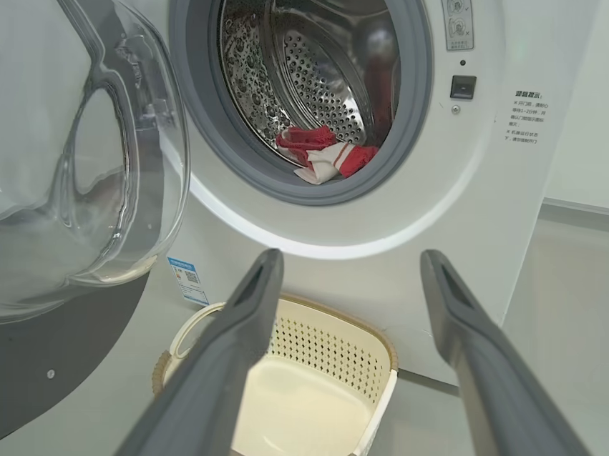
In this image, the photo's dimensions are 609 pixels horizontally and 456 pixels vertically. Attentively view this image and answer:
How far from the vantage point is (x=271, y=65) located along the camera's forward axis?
0.719 m

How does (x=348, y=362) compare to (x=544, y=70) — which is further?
(x=348, y=362)

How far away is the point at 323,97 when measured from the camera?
72.6 cm

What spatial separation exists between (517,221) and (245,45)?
563 mm

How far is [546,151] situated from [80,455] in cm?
68.1

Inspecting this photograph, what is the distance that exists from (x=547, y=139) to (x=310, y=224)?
290 millimetres

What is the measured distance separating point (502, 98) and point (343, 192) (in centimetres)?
19.8

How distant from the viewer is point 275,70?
2.376 ft

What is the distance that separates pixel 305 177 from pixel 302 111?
1.042 ft

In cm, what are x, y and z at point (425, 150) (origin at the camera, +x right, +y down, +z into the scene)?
(12.5, -8.0, 35.3)

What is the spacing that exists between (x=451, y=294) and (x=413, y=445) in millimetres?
488

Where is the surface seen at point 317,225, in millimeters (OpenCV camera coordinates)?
(18, -3, 475)

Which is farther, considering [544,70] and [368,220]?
[368,220]

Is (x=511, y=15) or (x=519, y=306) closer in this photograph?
(x=511, y=15)

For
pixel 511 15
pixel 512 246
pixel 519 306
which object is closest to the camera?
pixel 511 15

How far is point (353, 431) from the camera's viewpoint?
0.480 metres

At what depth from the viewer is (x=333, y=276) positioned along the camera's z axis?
487 millimetres

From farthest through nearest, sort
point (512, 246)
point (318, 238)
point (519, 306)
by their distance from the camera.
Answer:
1. point (519, 306)
2. point (318, 238)
3. point (512, 246)

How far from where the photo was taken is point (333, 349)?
1.725ft

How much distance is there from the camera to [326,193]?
43.9 centimetres

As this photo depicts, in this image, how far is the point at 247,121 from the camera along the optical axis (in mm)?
531

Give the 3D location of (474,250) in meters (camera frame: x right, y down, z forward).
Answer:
(0.185, 0.025, 0.368)

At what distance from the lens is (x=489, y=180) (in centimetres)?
32.1
